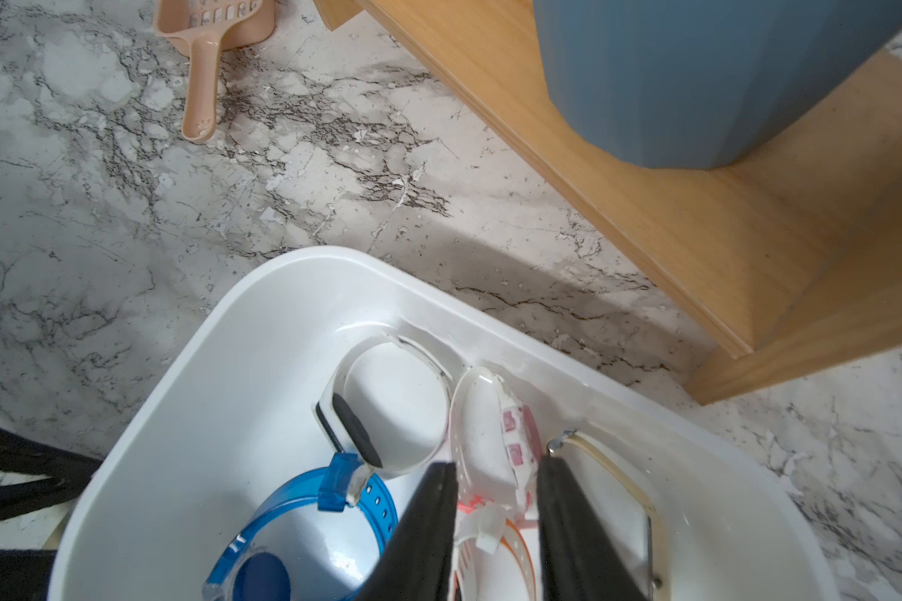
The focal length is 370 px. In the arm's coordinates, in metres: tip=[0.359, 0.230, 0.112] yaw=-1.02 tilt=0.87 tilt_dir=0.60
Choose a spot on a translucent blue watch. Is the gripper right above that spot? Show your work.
Translucent blue watch: pixel (247, 580)
Where the gripper would land: (496, 465)
Error right in the image ~ -0.104 m
Error up in the image ~ -0.041 m
Image right, in the arm's axes = (cos(yaw), sin(yaw)) = (cos(-1.02), sin(-1.02)) = (0.523, -0.852)
Image up, in the arm's axes = (-sin(yaw), cos(yaw)) = (0.852, 0.523)
Move = error right * image right + error up * image up = -0.104 * (0.523, -0.852) + (-0.041) * (0.852, 0.523) = (-0.089, 0.067) m
New position = tip + move = (0.359, 0.230) + (-0.089, 0.067) = (0.270, 0.297) m
Length of the move = sqrt((-0.089)**2 + 0.067**2) = 0.111 m
Lined up (within 0.02 m)? 0.111 >= 0.02, so no
